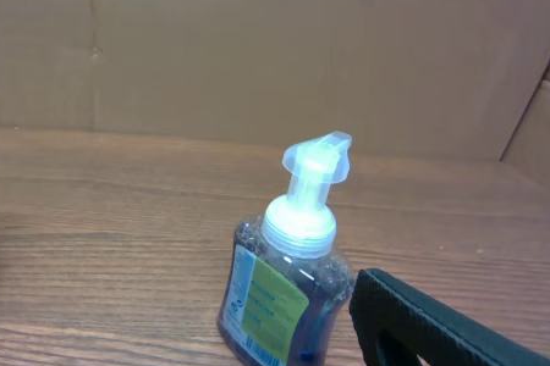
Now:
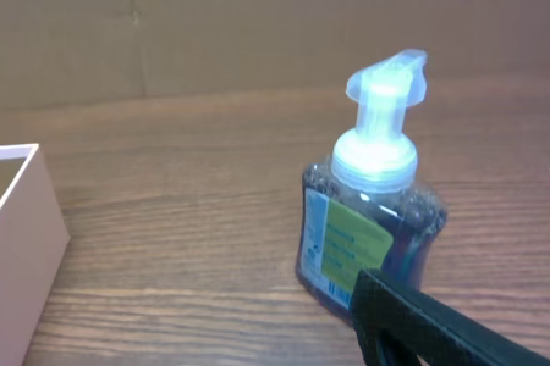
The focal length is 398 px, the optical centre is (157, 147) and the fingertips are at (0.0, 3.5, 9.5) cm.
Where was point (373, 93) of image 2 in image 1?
[305, 167]
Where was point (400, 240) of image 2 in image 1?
[314, 304]
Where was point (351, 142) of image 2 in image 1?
[281, 207]
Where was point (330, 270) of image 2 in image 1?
[250, 325]
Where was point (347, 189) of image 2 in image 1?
[273, 250]
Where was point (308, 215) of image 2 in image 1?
[236, 270]
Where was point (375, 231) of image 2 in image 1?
[294, 292]
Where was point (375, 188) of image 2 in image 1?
[298, 253]
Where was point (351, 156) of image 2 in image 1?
[280, 220]
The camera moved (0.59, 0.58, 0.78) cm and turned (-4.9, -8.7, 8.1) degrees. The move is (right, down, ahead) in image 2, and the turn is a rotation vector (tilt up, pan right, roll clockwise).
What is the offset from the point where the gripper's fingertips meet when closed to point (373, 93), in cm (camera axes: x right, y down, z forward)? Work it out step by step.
Match in image 1: (305, 167)
Lens distortion: small
Corrected for the turn = (305, 167) rotated by (4.9, 8.7, -8.1) degrees = (378, 106)
Shift in y = 106 − 93 = 13 px
Pixels from centre = 106 − 147 = -41 px
Depth = (focal length × move down − pixels from centre × move ahead) / shift = (398 × 0.58 − (-41) × 0.78) / 13 = (230.84 − (-31.98)) / 13 = 262.82 / 13 = 20.2 cm
Right of the camera = (x − centre x) × depth / focal length = (373 − 157) × 20.2 / 398 = 11.0 cm
Down from the camera = (y − centre y) × depth / focal length = (93 − 147) × 20.2 / 398 = -2.7 cm
From the fingertips = (right, down, depth) − fingertips = (11.0, -2.7, 20.2) − (0.0, 3.5, 9.5) = (11.0, -6.2, 10.7) cm
If I closed now, would that point be between the fingertips? no
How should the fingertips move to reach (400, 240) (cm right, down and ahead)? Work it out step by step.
Match in image 1: (314, 304)
Lens distortion: small
Corrected for the turn = (314, 304) rotated by (4.9, 8.7, -8.1) degrees = (403, 248)
Shift in y = 248 − 240 = 8 px, too small to triangulate
Depth ≈ 20.9 cm
Right of the camera ≈ 12.9 cm
Down from the camera ≈ 5.0 cm
From the fingertips = (right, down, depth) − fingertips = (12.9, 5.0, 20.9) − (0.0, 3.5, 9.5) = (12.9, 1.5, 11.4) cm
If I closed now, would that point be between the fingertips? no
